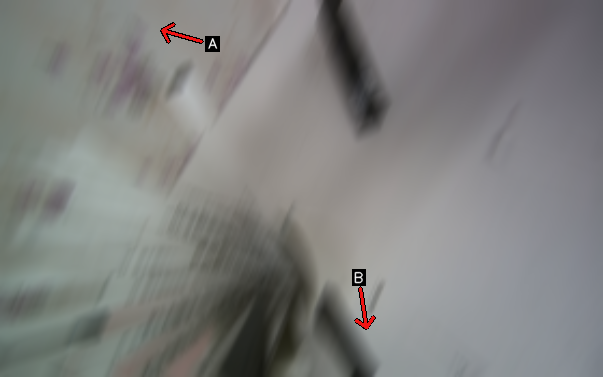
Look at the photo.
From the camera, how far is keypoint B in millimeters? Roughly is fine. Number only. 207
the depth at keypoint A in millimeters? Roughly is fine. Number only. 321
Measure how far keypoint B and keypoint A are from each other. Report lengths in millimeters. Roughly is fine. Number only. 458
